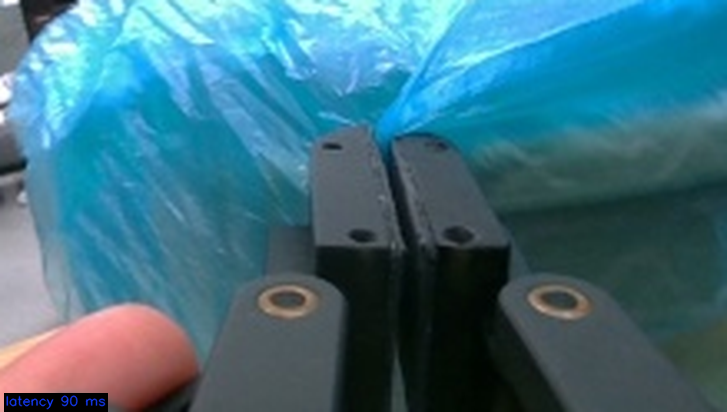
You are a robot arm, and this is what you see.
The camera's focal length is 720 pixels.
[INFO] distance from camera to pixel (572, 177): 13 cm
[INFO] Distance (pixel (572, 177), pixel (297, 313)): 8 cm
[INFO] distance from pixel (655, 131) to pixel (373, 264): 9 cm
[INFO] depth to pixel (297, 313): 7 cm
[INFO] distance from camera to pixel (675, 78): 15 cm
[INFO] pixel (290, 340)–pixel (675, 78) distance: 11 cm
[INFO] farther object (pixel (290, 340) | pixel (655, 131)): pixel (655, 131)
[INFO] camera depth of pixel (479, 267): 8 cm
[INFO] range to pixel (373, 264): 8 cm
